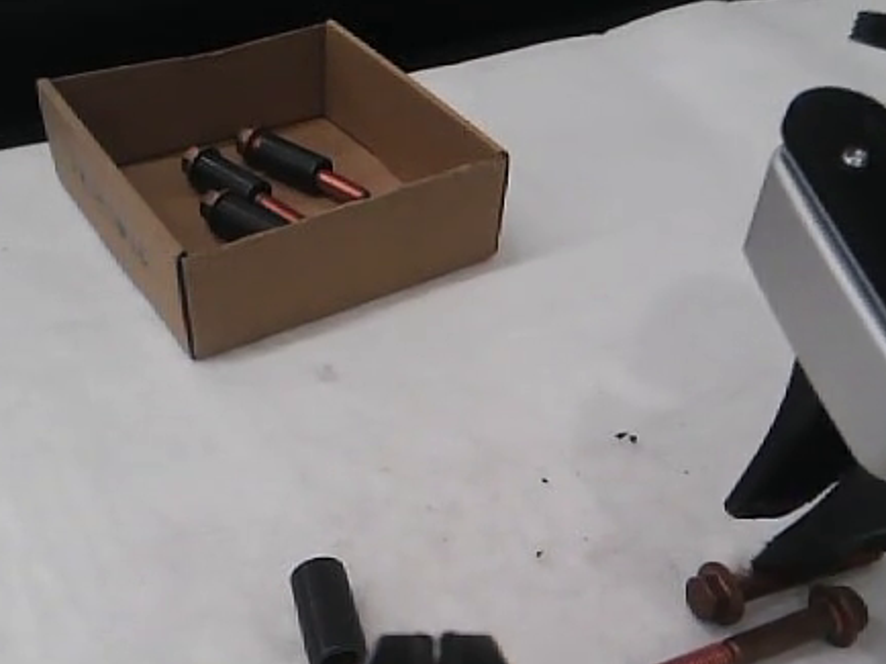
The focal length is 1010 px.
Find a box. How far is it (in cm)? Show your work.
Position in the image: (343, 274)
Opposite edges: (94, 227), (470, 124)
Span in pixels = √((470 − 94)² + (227 − 124)²) = 390 px
Real span ≈ 16.2 cm
Distance from the camera = focal length × real span / span in pixels = 1010 × 16.2 / 390 = 42.0 cm
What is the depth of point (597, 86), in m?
0.564
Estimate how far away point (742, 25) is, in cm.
63.5
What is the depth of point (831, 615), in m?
0.309
